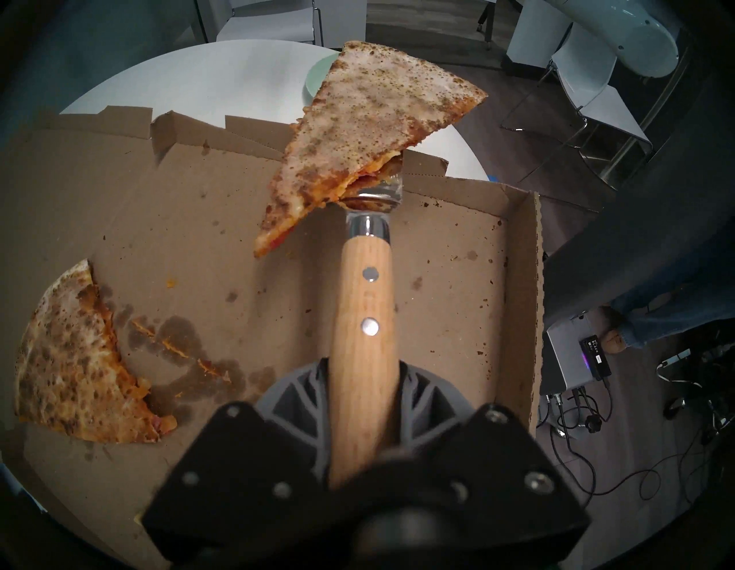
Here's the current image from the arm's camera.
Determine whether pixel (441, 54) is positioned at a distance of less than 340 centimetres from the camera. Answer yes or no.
Yes.
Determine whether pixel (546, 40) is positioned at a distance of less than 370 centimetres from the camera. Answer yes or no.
Yes.
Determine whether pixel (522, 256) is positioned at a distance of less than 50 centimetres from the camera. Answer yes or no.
Yes.
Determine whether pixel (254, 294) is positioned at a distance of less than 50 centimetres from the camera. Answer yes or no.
Yes.
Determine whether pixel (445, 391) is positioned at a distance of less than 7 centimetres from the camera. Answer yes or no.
No.
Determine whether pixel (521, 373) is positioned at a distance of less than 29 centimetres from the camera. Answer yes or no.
Yes.
